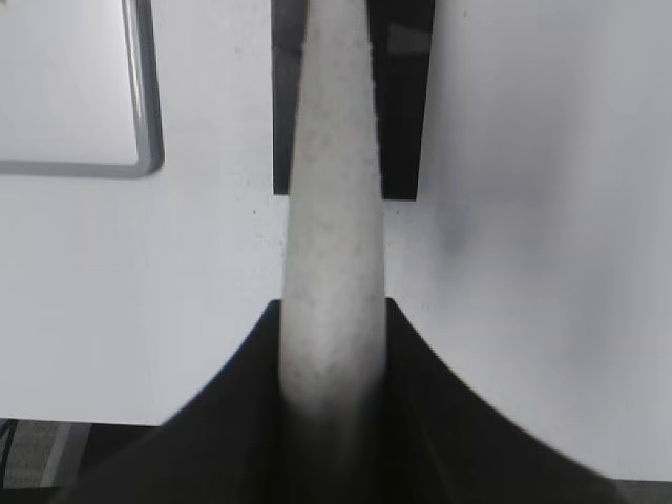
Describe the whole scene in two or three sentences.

A long, blurry, pale grey object runs down the middle of the view, with a dark shape on either side of it near the bottom. Behind it are a black rectangular item and a white surface. Part of a flat, pale item with a grey rim and a rounded corner shows at the upper left.

Estimate how far from the lens the point at <404, 105> is.

approx. 26.6 centimetres

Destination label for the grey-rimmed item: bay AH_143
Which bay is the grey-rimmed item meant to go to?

Bay AH_143

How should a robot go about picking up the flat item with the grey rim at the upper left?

Grip it gently by its rim and keep it level while lifting.

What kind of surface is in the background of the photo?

A plain white surface

